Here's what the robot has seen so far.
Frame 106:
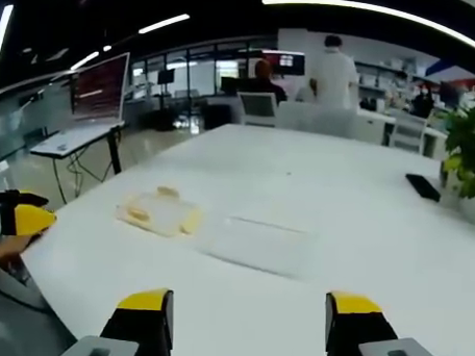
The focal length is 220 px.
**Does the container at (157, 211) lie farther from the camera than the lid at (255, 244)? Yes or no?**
Yes

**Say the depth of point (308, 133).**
109.2 cm

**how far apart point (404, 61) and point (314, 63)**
415.4 cm

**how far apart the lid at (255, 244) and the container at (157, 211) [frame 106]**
22.0 cm

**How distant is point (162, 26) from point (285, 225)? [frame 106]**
604.0 cm

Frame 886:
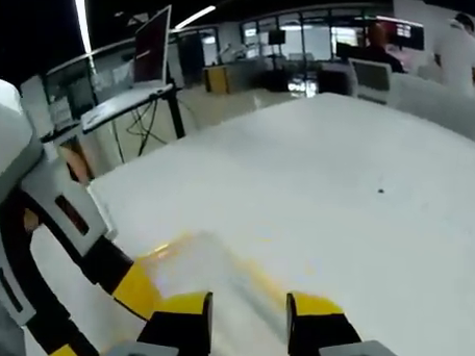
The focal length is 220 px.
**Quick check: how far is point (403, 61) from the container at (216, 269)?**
331.9 cm

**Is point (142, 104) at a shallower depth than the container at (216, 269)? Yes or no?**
No

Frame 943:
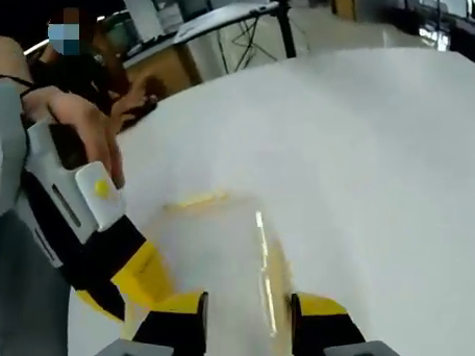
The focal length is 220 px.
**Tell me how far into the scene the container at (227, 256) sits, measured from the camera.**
21.0 cm

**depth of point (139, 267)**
9.7 cm

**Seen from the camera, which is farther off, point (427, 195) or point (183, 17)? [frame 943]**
Point (183, 17)

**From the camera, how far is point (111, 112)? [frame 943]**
46.8 cm

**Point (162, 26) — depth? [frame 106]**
444.5 cm

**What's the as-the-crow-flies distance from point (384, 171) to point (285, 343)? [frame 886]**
33.7 cm

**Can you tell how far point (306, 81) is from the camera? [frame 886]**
422.8 cm

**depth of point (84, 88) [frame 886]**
378.4 cm

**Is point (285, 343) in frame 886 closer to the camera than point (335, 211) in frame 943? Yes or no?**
Yes

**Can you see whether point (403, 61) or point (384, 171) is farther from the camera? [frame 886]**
Point (403, 61)

